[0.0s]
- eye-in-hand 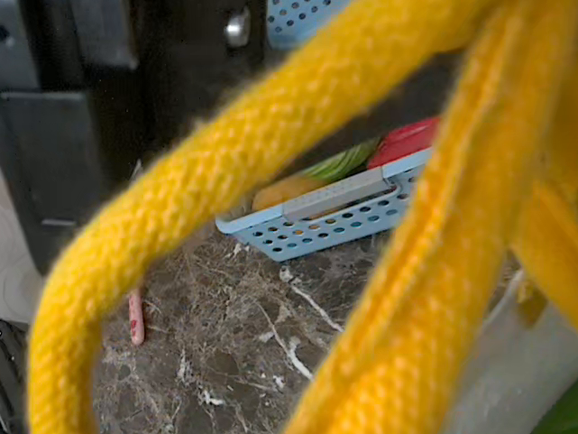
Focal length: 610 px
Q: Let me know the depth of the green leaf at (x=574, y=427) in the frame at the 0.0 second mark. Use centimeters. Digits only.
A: 30.6
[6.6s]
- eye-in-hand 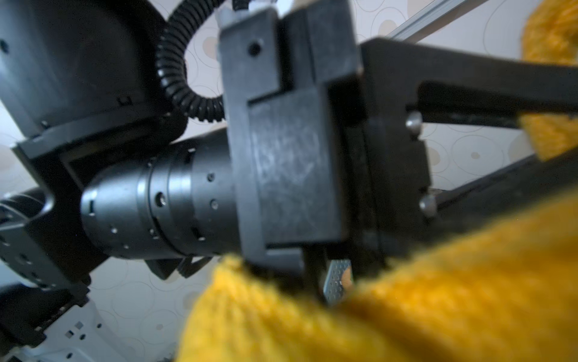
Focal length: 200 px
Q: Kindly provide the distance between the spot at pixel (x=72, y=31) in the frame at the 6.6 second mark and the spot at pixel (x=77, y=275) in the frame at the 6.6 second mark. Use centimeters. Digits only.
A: 10.3
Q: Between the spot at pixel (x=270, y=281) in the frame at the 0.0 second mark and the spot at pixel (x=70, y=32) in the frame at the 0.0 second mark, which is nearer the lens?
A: spot at pixel (x=70, y=32) in the frame at the 0.0 second mark
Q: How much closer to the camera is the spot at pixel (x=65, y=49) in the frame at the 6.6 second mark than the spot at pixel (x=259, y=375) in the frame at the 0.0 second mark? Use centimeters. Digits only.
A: 44.5
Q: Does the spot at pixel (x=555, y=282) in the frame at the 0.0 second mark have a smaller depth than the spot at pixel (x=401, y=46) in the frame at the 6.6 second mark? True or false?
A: false
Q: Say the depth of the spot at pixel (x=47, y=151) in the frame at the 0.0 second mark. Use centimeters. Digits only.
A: 10.0
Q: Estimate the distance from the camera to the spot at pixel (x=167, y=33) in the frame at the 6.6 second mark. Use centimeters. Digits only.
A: 8.2
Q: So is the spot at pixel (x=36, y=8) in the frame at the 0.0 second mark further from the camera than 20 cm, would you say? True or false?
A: false
